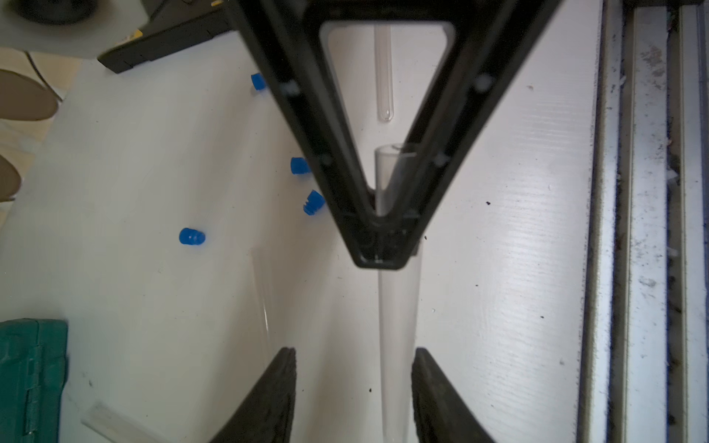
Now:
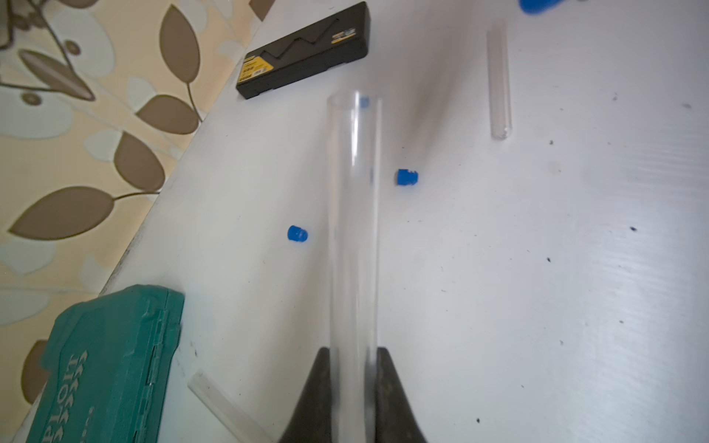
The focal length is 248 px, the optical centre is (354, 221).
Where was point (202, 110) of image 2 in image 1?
[60, 86]
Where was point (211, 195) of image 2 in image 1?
[86, 198]
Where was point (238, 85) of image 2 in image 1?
[100, 57]
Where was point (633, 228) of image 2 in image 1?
[488, 202]
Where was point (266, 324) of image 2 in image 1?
[168, 338]
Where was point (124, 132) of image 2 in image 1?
out of view
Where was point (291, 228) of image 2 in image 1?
[184, 231]
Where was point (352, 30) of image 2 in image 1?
out of view
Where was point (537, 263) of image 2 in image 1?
hidden
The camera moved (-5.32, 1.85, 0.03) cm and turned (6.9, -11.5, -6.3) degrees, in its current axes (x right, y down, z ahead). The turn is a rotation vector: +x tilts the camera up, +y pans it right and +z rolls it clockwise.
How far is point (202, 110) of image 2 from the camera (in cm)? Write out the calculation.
Same point in image 1: (60, 86)
Lens distortion: small, but non-square pixels can throw off triangulation
Estimated depth ≈ 52.2 cm
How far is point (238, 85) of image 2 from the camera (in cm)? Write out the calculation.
Same point in image 1: (100, 57)
Lens distortion: small, but non-square pixels can throw off triangulation
Estimated depth ≈ 43.6 cm
